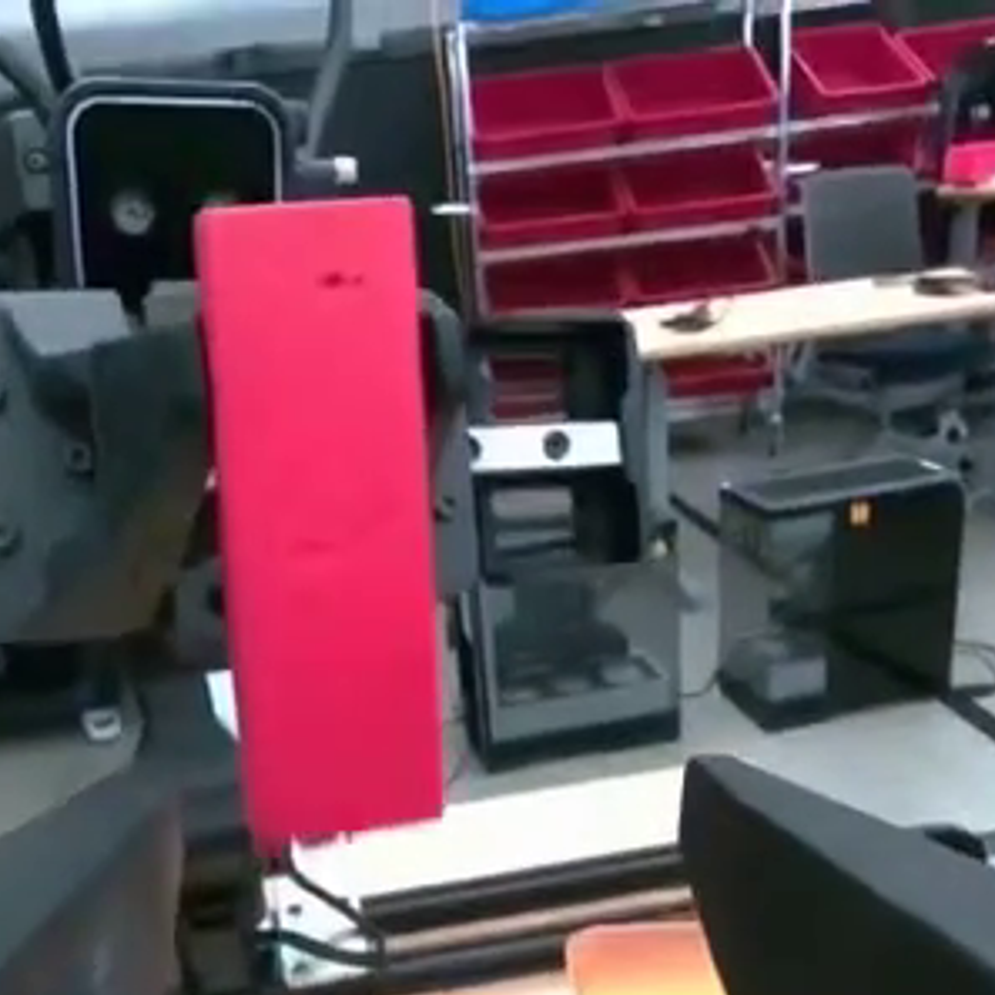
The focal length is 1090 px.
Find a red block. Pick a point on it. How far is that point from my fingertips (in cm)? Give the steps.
Where the fingertips would meet: pixel (443, 794), depth ≈ 10.9 cm
Red block: pixel (309, 266), depth ≈ 11.3 cm
Forward = object depth - fingertip depth = 11.3 - 10.9 = 0.4 cm
Right of the fingertips ≈ -1.3 cm
Down from the fingertips ≈ -5.4 cm
Straight-line distance = √(forward² + right² + down²) = √(0.4² + (-1.3)² + (-5.4)²) = 5.6 cm
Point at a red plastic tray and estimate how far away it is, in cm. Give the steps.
Pixel: (688, 95)
Opposite edges: (613, 100), (776, 86)
Span in pixels = √((776 - 613)² + (100 - 86)²) = 164 px
Physical span ≈ 62.7 cm
Depth = focal length × physical span / span in pixels = 1090 × 62.7 / 164 = 416.7 cm
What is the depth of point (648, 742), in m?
2.477
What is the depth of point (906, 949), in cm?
7.1
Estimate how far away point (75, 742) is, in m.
2.868
